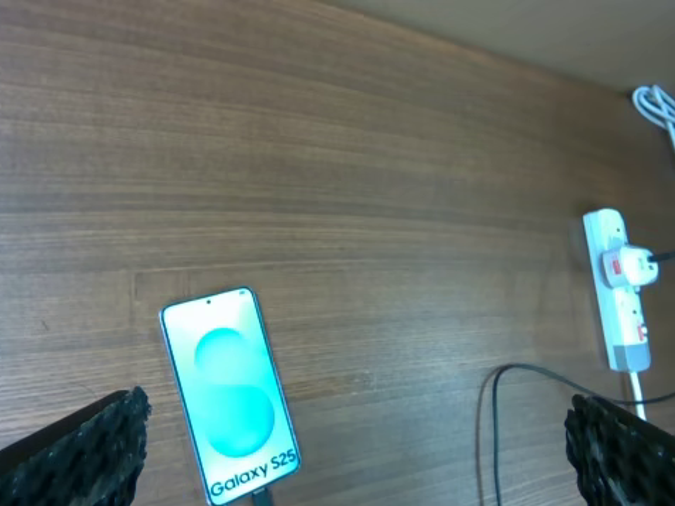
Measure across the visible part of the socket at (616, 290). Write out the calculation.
Real size ≈ 5.1 cm
Opposite edges: (597, 294), (637, 287)
Size in pixels = √((637 - 597)² + (294 - 287)²) = 41 px
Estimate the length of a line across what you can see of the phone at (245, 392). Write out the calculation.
Real size ≈ 6.9 cm
Opposite edges: (184, 408), (280, 383)
Size in pixels = √((280 - 184)² + (408 - 383)²) = 99 px
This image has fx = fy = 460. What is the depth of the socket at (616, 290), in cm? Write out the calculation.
Depth = focal length · real size / size in pixels = 460 · 5.1 / 41 = 57.2 cm
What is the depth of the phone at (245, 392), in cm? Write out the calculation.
Depth = focal length · real size / size in pixels = 460 · 6.9 / 99 = 32.1 cm
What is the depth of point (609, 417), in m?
0.088
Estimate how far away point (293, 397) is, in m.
0.362
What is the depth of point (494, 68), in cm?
57.9
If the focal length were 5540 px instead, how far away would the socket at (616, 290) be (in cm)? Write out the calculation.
Depth = focal length · real size / size in pixels = 5540 · 5.1 / 41 = 689.1 cm
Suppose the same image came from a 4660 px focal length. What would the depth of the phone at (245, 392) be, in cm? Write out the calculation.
Depth = focal length · real size / size in pixels = 4660 · 6.9 / 99 = 324.8 cm
